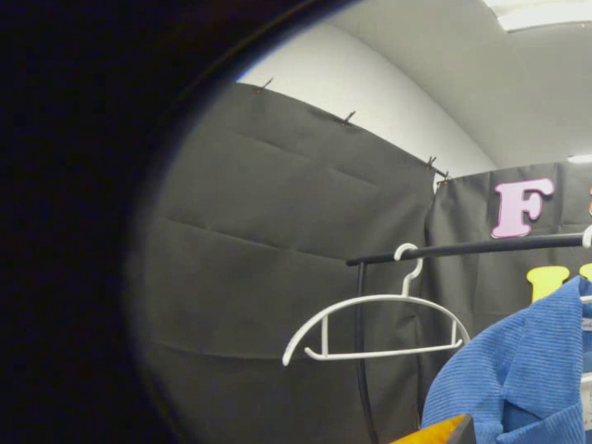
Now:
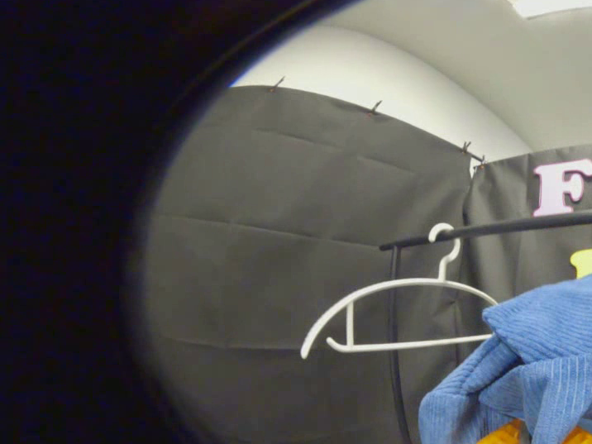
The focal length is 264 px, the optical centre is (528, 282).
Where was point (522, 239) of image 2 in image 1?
[481, 257]
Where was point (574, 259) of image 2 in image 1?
[530, 275]
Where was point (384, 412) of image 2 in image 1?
[351, 424]
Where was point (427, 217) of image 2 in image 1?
[389, 231]
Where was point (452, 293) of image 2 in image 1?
[413, 308]
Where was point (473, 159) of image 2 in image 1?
[437, 175]
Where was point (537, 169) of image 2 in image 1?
[498, 188]
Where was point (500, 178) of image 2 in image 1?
[462, 195]
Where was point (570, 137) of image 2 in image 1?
[534, 154]
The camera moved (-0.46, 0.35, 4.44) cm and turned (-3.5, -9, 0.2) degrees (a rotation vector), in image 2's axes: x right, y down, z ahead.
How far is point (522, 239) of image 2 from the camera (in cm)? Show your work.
Match in image 1: (481, 257)
Lens distortion: too large to triangulate
Depth by eye ≈ 109.3 cm
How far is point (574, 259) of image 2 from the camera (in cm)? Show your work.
Match in image 1: (530, 275)
Lens distortion: small
Without the rotation = (530, 275) rotated by (3.5, 9, -0.2) degrees = (572, 258)
Shift in x = 572 - 574 = -2 px, too small to triangulate
Depth by eye ≈ 97.1 cm
